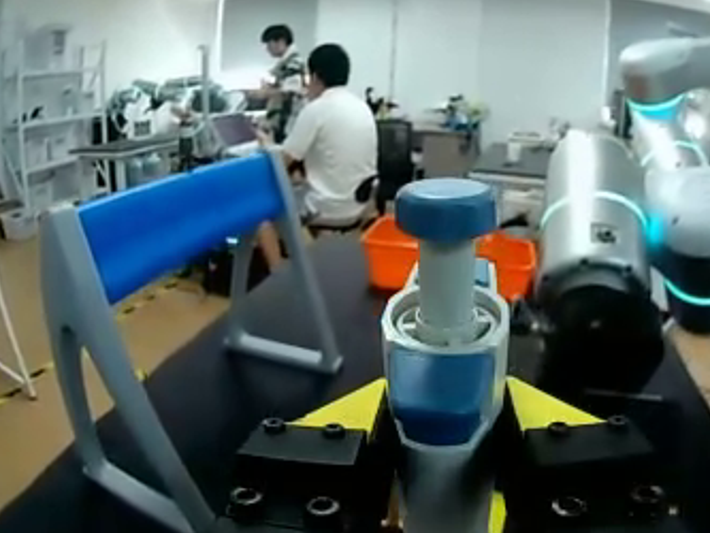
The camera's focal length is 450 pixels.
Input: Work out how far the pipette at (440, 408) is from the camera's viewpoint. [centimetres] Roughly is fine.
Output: 9cm or so.
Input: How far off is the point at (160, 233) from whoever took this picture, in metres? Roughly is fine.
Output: Roughly 0.33m.
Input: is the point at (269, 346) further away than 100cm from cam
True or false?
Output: False.
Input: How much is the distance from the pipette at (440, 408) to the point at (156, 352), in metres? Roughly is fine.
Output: roughly 2.10m
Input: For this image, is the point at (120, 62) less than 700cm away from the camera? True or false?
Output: True.
